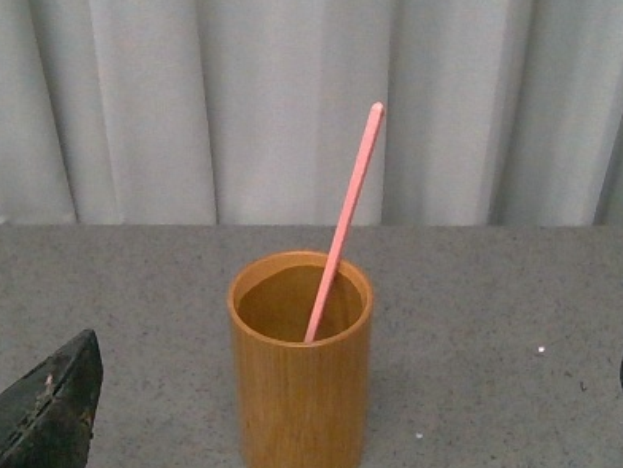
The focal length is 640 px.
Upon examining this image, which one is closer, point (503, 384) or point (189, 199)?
point (503, 384)

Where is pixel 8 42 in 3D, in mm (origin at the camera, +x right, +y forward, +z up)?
(-259, 525, 163)

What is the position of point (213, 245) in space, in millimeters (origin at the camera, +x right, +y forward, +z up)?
(-94, 609, -11)

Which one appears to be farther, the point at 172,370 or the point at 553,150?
the point at 553,150

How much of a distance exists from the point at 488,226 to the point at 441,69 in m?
0.17

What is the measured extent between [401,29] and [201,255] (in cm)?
28.0

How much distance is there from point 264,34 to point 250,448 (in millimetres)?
345

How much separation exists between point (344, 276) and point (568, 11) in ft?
1.21

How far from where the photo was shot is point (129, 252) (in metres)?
0.60

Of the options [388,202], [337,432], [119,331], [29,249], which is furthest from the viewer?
[388,202]

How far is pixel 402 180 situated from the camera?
0.66 metres

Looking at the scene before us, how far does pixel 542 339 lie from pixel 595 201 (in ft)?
0.68

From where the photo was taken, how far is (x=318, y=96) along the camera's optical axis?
567 millimetres

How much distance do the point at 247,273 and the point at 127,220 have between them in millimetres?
310

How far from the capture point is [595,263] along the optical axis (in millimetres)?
597

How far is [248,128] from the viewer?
0.60 m

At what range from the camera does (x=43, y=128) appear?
58.0cm

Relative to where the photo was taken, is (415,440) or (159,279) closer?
(415,440)

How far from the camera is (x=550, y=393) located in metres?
0.46

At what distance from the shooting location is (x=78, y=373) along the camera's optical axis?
0.296ft

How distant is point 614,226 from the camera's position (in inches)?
25.62

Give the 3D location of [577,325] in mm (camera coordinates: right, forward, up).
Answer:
(217, 524, -74)

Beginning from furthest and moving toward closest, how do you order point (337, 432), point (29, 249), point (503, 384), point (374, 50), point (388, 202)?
point (388, 202)
point (29, 249)
point (374, 50)
point (503, 384)
point (337, 432)
